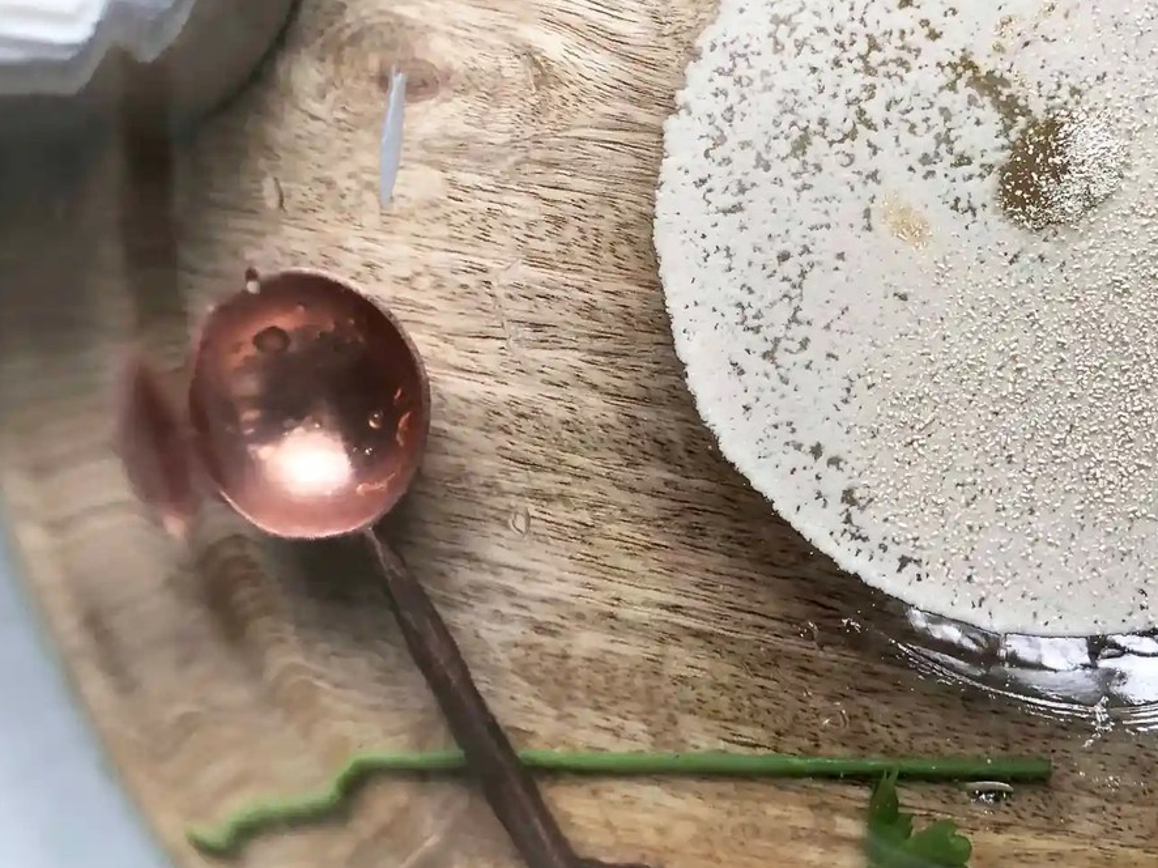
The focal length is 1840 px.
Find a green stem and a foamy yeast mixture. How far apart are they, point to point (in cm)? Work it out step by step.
Green stem: pixel (612, 764), depth ≈ 30.0 cm
Foamy yeast mixture: pixel (1084, 218), depth ≈ 30.5 cm
Offset across the image ≈ 11.8 cm
Depth offset = 30.5 − 30.0 = 0.5 cm
Total distance = √(offset across the image² + depth offset²) = √(11.8² + 0.5²) = 11.8 cm
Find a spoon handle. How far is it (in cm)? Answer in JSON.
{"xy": [497, 761], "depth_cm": 29.7}
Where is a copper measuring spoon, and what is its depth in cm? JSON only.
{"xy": [344, 471], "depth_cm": 29.7}
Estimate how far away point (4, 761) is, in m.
0.258
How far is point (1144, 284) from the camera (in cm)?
30.5
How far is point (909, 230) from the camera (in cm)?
30.8
